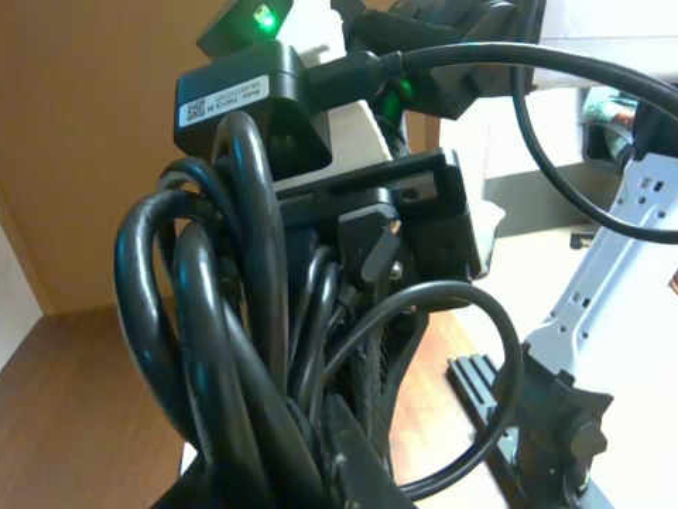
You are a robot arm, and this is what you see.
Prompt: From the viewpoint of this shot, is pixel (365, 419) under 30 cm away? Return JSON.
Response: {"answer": true}

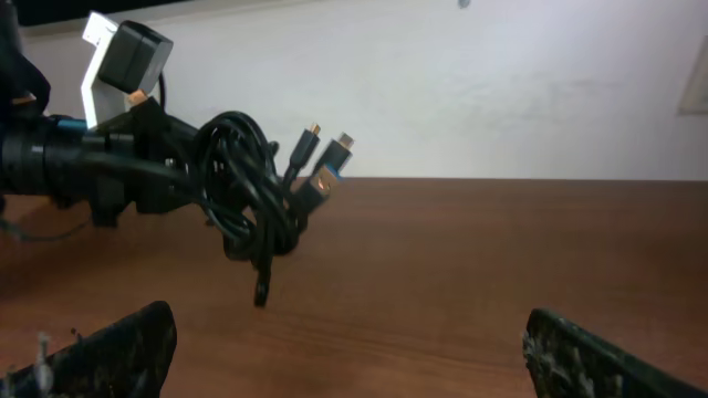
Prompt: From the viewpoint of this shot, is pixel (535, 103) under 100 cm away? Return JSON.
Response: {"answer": true}

